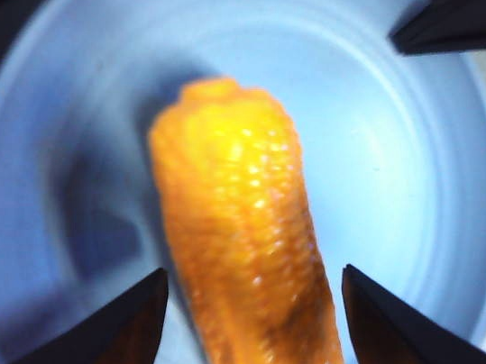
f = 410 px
to point at the corn @ (242,251) how must the gripper move in left right and up down
Answer in cm. Number only. Use signs: + is right and up.
-0.6, +0.5
Estimate how much forward motion is left before the fingertips draw even with the corn @ (242,251). Answer in cm. Number only.
0.7
